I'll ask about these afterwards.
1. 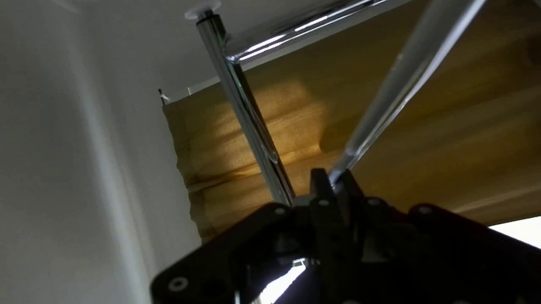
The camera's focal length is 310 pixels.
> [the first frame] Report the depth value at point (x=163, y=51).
5.3 feet
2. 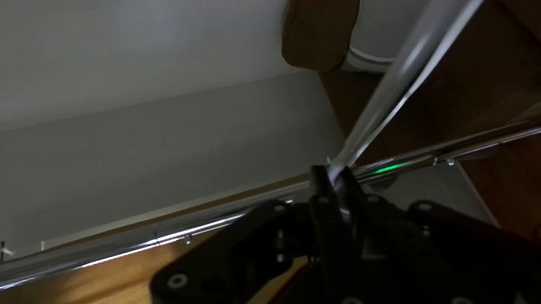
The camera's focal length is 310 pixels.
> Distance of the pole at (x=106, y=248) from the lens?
1.1 feet
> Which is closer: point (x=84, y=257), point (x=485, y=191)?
point (x=84, y=257)
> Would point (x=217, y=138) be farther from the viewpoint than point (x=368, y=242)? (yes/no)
yes
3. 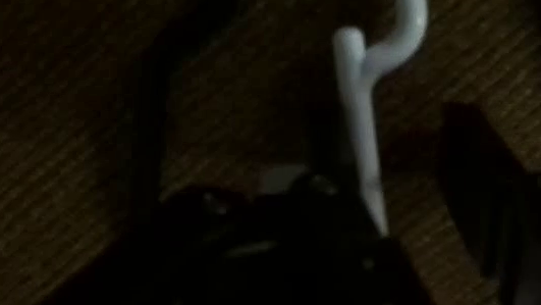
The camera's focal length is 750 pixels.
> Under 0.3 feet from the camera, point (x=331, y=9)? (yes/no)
no
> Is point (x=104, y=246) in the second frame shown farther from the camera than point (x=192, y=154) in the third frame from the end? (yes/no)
no
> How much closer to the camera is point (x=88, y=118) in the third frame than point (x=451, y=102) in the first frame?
3.7 feet
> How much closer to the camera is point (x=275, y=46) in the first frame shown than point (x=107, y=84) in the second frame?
4.1 feet
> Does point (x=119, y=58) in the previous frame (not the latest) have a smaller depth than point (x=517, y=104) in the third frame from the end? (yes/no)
no
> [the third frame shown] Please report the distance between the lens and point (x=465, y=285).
0.6 feet
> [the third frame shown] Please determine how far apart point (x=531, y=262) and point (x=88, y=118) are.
0.3 feet
